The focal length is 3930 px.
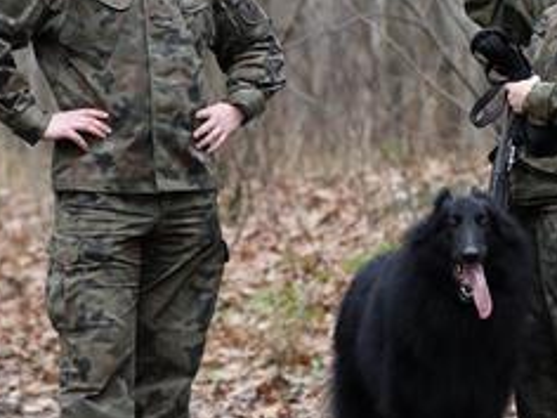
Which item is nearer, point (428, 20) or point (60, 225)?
point (60, 225)

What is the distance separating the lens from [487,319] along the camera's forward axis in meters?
12.9

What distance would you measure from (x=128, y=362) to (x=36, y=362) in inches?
470

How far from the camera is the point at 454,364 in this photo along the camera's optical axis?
12.9 metres

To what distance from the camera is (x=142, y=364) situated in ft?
44.4

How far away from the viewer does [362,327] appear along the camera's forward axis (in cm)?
1383

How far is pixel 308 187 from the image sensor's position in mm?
30669

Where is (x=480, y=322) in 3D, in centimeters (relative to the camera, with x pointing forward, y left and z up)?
(1289, -66, -37)

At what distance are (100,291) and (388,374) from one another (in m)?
1.06

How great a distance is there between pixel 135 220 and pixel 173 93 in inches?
17.4

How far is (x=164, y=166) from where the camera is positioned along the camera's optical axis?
1295 cm

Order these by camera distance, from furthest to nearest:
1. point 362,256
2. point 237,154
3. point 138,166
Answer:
point 237,154, point 362,256, point 138,166

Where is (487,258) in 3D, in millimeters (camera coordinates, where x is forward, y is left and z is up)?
(12890, -685, -163)

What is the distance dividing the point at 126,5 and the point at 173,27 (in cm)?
22

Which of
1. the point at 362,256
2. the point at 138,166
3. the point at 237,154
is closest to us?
the point at 138,166

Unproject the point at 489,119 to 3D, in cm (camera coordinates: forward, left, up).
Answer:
(1409, -76, 32)

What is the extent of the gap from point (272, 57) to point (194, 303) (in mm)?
1065

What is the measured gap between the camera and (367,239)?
2671 cm

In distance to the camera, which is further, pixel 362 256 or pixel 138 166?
pixel 362 256

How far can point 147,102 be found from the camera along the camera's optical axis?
1294 centimetres

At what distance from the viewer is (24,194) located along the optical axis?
1345 inches

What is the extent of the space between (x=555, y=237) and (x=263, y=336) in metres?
10.7
